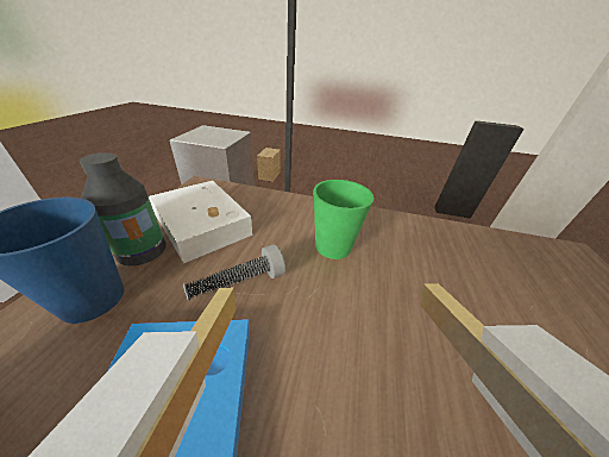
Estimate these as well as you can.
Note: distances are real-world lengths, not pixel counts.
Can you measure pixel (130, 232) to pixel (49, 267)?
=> 8.7 cm
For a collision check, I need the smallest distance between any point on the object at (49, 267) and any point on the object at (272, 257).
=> 6.5 cm
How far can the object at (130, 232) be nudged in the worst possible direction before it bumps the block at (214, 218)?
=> 0.6 cm
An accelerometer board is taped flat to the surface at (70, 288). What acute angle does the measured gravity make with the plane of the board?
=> 7 degrees
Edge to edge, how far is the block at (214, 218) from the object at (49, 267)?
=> 5.9 cm
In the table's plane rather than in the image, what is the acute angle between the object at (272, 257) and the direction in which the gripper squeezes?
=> 30 degrees
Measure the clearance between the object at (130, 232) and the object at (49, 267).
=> 1.1 cm
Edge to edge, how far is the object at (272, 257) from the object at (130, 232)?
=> 8.1 cm
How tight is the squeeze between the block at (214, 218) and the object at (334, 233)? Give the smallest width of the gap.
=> 8.9 cm
